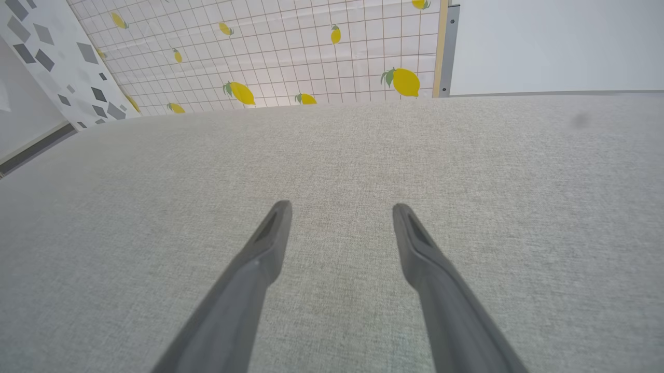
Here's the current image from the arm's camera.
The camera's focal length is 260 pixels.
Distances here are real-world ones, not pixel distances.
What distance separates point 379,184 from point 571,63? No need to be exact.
~41 in
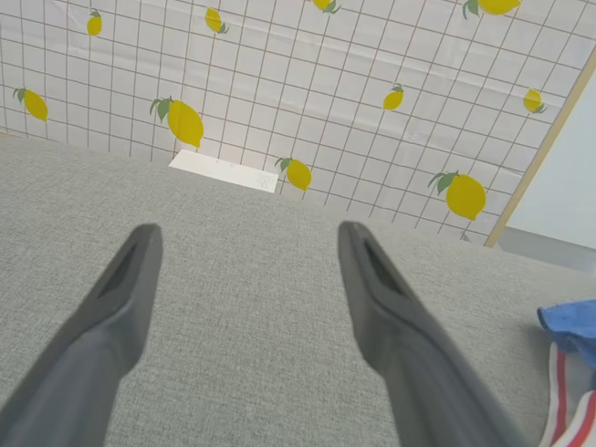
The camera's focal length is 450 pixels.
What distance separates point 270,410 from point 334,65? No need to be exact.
~28 in
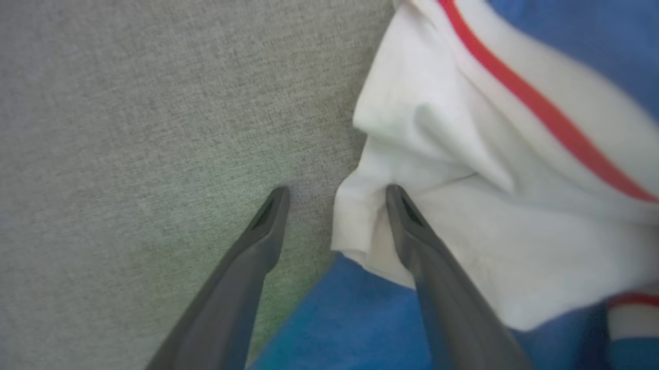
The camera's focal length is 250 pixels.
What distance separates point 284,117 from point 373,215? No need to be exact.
~2 in
